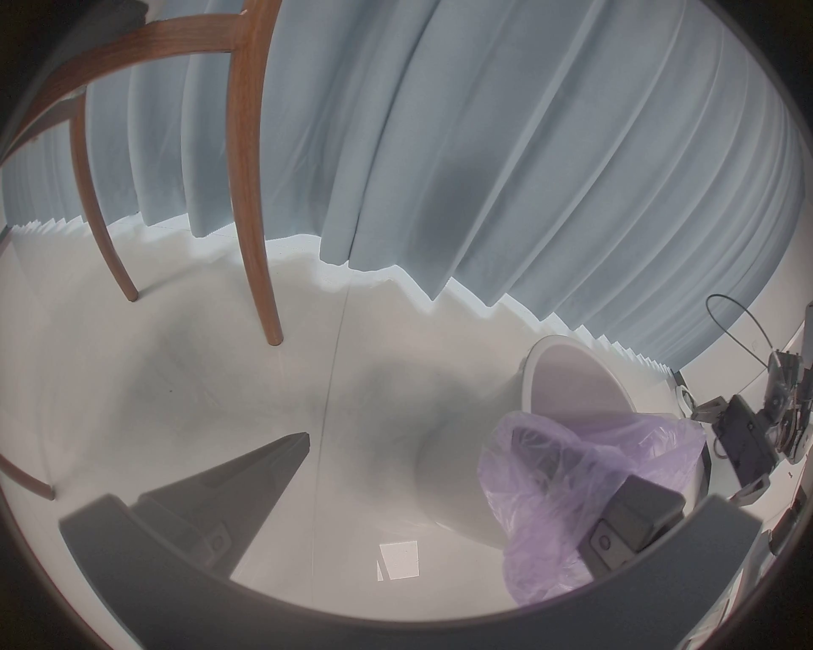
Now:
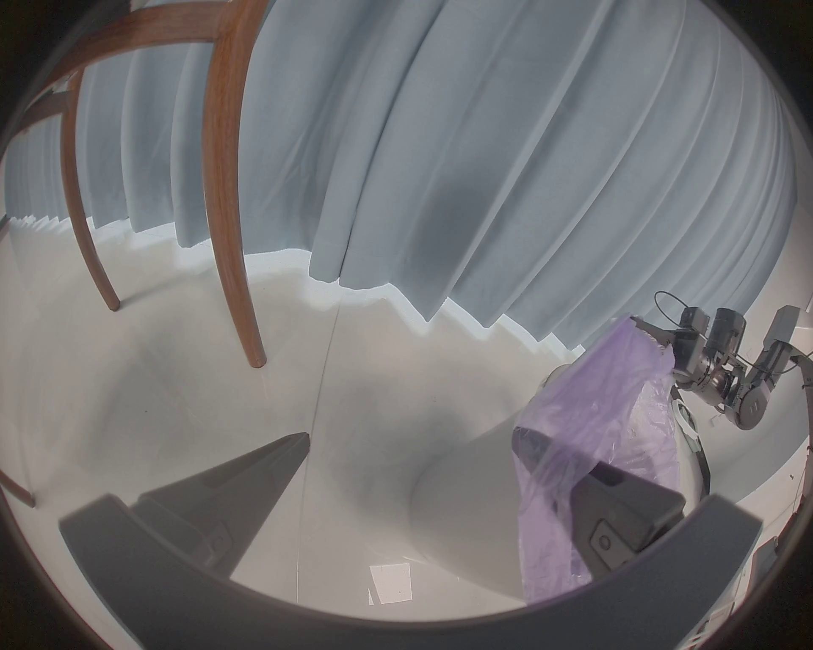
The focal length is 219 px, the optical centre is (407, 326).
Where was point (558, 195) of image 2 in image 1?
[557, 178]
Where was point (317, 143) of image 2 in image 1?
[323, 133]
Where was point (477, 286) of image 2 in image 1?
[480, 267]
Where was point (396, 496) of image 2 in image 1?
[404, 459]
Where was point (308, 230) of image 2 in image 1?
[317, 217]
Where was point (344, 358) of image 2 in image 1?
[355, 335]
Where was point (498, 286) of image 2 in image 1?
[500, 267]
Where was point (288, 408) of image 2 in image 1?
[305, 380]
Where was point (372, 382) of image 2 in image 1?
[381, 357]
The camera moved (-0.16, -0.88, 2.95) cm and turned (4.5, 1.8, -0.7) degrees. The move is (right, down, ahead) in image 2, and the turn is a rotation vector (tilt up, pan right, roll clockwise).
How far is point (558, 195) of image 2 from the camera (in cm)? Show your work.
Match in image 1: (557, 178)
Lens distortion: too large to triangulate
Estimated depth ~ 34.3 cm
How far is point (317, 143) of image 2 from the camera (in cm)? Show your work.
Match in image 1: (323, 133)
Lens distortion: too large to triangulate
Estimated depth ~ 30.8 cm
